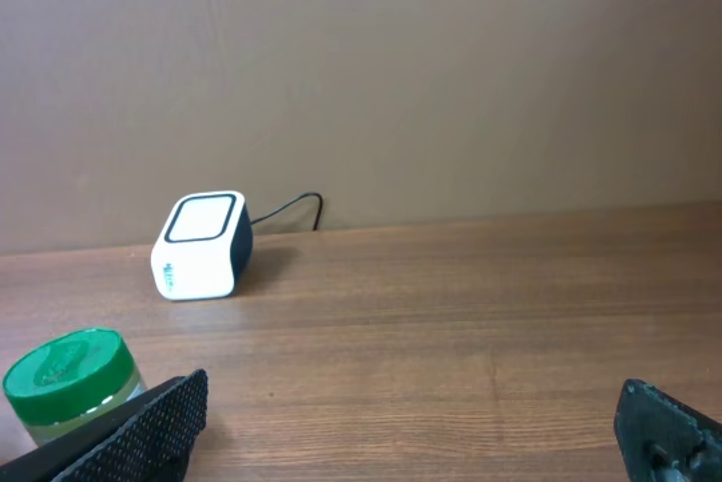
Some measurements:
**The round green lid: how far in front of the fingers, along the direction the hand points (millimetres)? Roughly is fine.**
Roughly 128 mm.

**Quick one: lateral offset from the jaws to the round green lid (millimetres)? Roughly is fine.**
Maybe 210 mm to the left.

